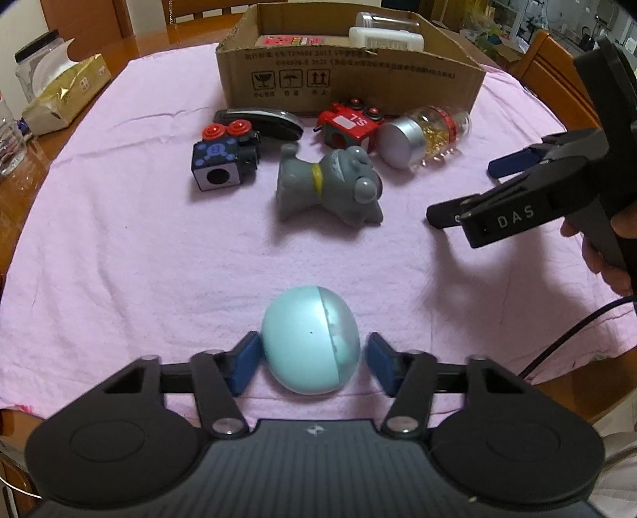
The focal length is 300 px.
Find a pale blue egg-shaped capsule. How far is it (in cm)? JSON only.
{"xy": [311, 339], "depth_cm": 13.7}
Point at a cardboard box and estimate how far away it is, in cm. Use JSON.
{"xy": [358, 80], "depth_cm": 22.3}
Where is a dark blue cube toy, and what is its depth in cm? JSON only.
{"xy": [223, 157], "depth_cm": 19.2}
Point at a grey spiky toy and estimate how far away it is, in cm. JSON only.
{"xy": [331, 185], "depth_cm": 17.5}
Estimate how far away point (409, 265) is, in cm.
19.0
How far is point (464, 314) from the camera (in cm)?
17.6
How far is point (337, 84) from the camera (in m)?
0.227
